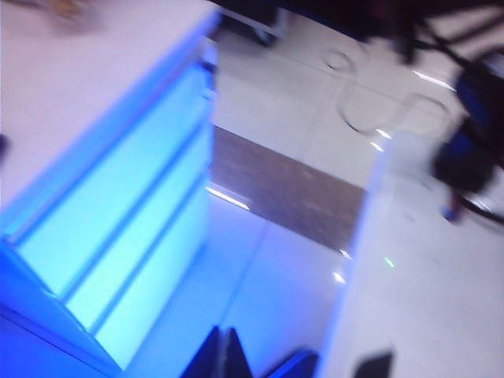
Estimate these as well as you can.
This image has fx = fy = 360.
1. Left/right offset of the drawer at pixel (68,236) with respect to the end effector in inches? A rough figure will do.
left by 8
2. Suppose you drive the end effector forward by 7.2 inches. Would you still come up short of the drawer at pixel (68,236)?
yes
